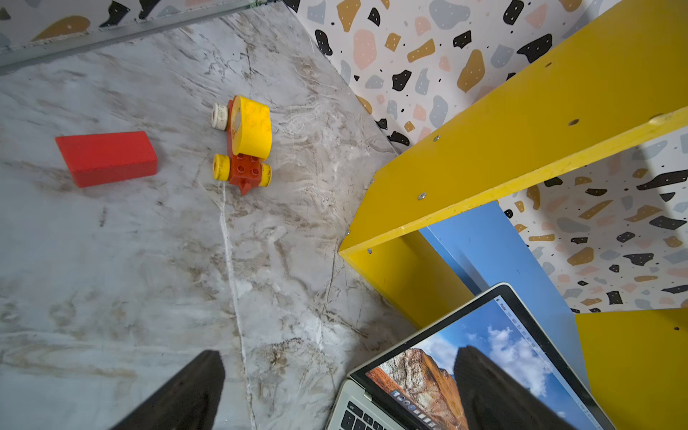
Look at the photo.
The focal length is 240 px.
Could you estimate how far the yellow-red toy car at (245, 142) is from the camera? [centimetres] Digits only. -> 24.8
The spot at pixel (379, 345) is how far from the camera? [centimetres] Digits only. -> 35.2
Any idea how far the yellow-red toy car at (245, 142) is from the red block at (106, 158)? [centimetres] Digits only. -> 11.1
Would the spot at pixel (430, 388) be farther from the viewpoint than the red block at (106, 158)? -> Yes
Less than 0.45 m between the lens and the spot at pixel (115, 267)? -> Yes
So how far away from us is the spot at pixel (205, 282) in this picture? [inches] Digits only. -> 9.4
